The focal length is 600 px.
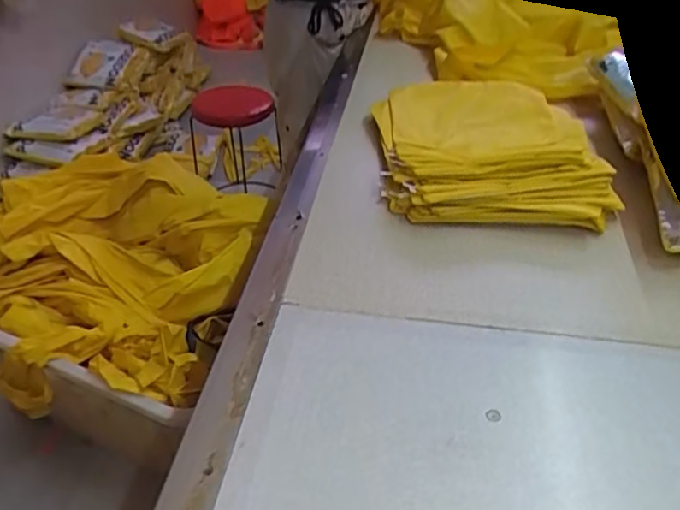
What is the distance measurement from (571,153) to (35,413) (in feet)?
3.570

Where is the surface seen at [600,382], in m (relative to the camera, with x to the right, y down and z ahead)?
(0.262, 0.128, 0.600)

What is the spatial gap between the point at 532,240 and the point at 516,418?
0.279 m

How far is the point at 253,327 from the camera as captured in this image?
65.4cm

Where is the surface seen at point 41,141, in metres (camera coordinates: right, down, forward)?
(-0.927, -0.352, 1.854)

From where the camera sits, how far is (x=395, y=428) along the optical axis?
55.4cm

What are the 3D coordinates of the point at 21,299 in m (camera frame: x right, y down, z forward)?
(-0.683, 0.096, 1.282)

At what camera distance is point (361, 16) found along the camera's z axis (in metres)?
1.396

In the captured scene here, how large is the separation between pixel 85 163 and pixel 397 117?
87.7cm

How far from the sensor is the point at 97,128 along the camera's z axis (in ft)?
6.770

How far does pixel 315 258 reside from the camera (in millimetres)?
740

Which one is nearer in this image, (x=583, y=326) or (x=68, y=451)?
(x=583, y=326)

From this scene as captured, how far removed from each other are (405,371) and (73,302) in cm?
93.6

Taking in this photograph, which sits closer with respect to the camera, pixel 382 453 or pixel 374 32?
pixel 382 453

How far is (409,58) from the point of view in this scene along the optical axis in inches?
49.09

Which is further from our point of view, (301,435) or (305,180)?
(305,180)

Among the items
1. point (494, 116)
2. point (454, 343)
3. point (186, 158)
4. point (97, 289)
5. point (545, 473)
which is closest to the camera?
point (545, 473)

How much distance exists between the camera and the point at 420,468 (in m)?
0.524

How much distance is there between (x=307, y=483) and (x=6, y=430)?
4.101 ft

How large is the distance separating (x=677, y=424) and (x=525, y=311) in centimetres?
18.2

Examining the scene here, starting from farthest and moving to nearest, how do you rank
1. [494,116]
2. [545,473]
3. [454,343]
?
[494,116]
[454,343]
[545,473]

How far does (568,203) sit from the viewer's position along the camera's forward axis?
794 millimetres

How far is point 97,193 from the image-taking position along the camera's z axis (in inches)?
56.73
